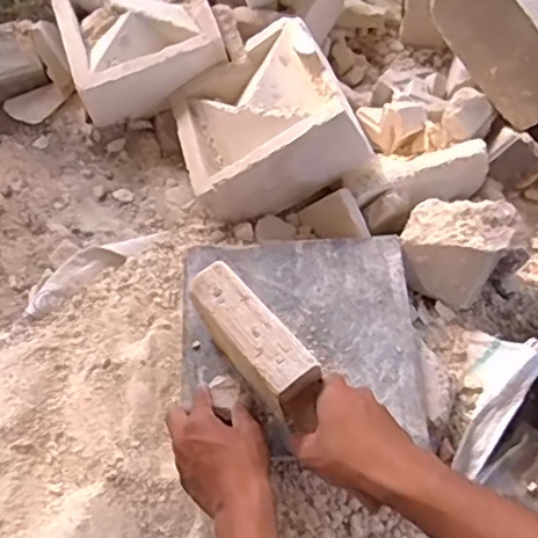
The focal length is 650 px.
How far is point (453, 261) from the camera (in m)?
0.709
